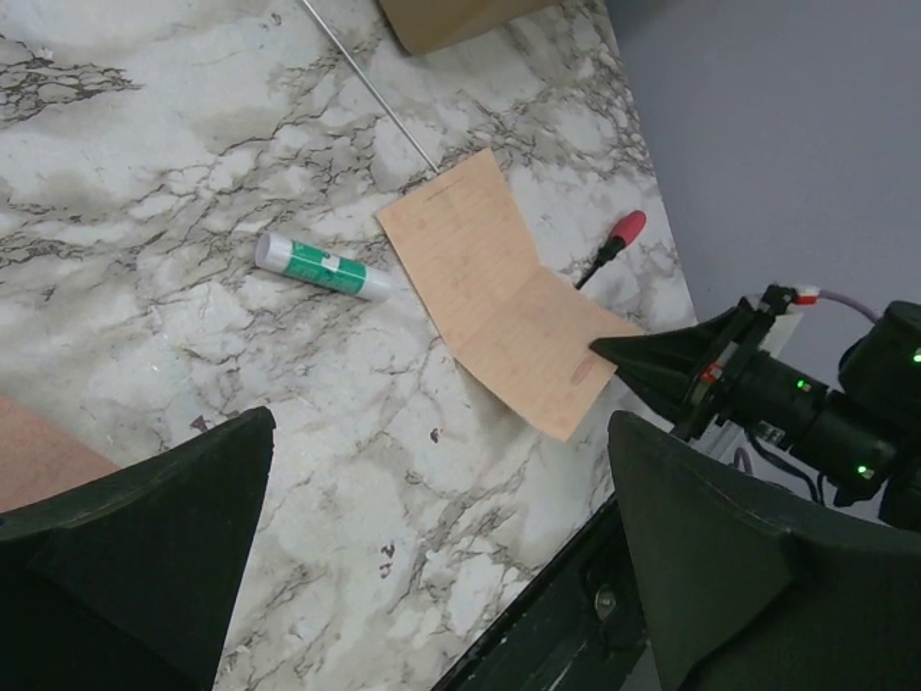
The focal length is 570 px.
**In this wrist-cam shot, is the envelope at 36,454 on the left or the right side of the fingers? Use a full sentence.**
The side of the gripper that the envelope at 36,454 is on is the left.

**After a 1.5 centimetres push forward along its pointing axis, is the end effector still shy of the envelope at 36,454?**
yes

